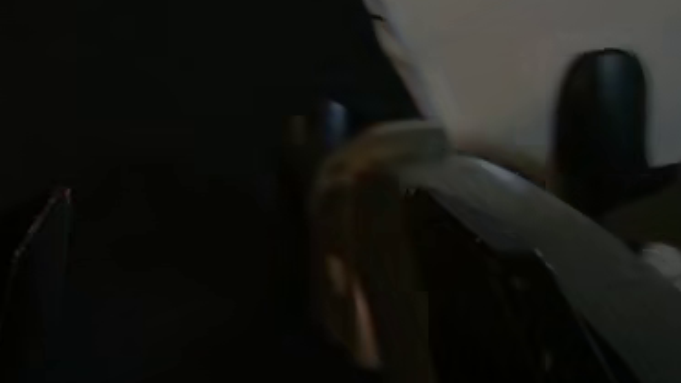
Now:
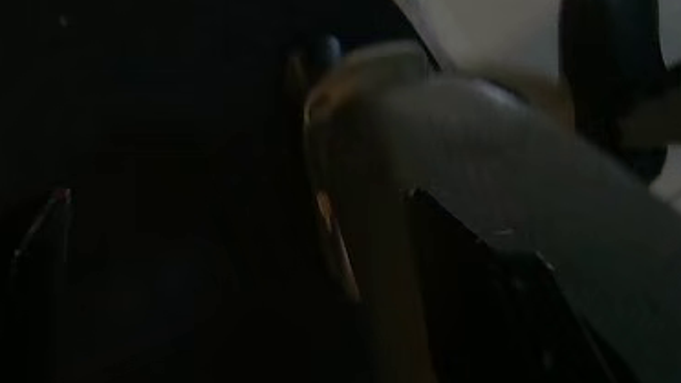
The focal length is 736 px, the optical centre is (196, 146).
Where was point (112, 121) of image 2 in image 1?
[108, 159]
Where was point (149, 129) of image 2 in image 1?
[144, 171]
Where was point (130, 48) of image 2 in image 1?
[135, 89]
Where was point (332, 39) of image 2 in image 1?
[335, 104]
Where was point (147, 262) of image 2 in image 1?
[126, 304]
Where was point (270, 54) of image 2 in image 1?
[271, 110]
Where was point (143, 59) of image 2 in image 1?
[147, 101]
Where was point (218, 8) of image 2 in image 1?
[226, 59]
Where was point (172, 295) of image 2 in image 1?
[148, 340]
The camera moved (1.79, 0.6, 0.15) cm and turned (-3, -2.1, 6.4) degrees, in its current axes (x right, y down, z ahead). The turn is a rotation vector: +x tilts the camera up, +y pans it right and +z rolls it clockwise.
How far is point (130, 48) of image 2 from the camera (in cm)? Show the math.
Match in image 1: (135, 89)
Lens distortion: small
Corrected for the turn = (135, 89) rotated by (3, 2.1, -6.4) degrees = (154, 56)
Parallax in x = 154 − 130 = 24 px
Pixels from centre = 154 − 196 = -42 px
Depth = (focal length × move right − pixels from centre × move ahead) ÷ parallax = (736 × 1.79 − (-42) × 0.15) ÷ 24 = (1317.44 − (-6.3)) ÷ 24 = 1323.74 ÷ 24 = 55.2 cm
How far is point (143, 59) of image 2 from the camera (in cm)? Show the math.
Match in image 1: (147, 101)
Lens distortion: small
Corrected for the turn = (147, 101) rotated by (3, 2.1, -6.4) degrees = (167, 67)
Parallax in x = 167 − 143 = 24 px
Pixels from centre = 167 − 196 = -29 px
Depth = (focal length × move right − pixels from centre × move ahead) ÷ parallax = (736 × 1.79 − (-29) × 0.15) ÷ 24 = (1317.44 − (-4.35)) ÷ 24 = 1321.79 ÷ 24 = 55.1 cm
